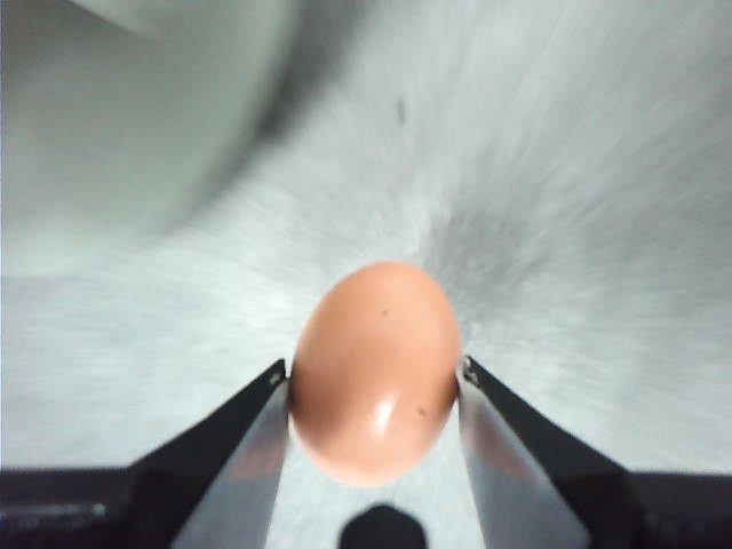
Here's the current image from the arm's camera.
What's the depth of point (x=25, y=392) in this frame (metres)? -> Depth: 0.23 metres.
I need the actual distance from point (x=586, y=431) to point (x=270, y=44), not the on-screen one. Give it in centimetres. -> They're about 18 centimetres apart.
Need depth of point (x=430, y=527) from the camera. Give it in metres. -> The camera is 0.21 metres from point (x=430, y=527).
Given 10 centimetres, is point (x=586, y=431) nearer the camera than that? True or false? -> false
